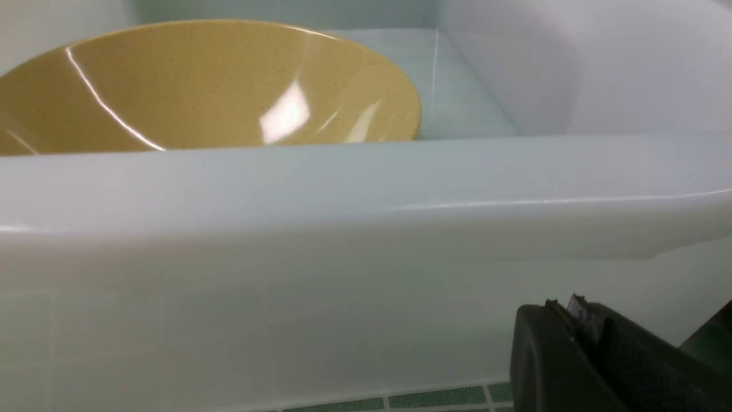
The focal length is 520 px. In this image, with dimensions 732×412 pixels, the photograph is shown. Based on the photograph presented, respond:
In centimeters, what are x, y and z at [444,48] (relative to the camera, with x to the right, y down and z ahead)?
(8.2, -17.6, 55.7)

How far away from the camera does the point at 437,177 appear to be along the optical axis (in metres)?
0.136

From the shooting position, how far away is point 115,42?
32.3cm

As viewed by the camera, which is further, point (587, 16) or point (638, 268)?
point (587, 16)

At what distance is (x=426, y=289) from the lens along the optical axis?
167 mm

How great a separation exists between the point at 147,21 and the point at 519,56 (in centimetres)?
38.2

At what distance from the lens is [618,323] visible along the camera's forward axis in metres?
0.099

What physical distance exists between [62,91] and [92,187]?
0.234 metres

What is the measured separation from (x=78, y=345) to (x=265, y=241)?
0.083m

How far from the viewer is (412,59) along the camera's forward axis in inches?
21.13

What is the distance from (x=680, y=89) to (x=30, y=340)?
0.993ft

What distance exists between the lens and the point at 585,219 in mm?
138

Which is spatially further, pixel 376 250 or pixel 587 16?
pixel 587 16

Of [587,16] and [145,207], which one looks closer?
[145,207]

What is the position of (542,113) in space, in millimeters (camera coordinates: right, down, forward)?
(134, -76, 398)

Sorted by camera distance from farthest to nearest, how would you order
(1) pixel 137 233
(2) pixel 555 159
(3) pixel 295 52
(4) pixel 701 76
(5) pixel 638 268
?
(3) pixel 295 52
(4) pixel 701 76
(5) pixel 638 268
(2) pixel 555 159
(1) pixel 137 233

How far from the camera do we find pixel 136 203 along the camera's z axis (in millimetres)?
122

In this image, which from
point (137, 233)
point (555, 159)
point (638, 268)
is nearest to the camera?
point (137, 233)

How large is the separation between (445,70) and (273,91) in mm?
223

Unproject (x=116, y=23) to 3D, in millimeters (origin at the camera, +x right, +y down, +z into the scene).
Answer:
(-233, -175, 481)

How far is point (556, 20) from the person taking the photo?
14.86 inches

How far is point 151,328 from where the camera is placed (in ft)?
0.527

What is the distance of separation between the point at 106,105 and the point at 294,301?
24.4cm
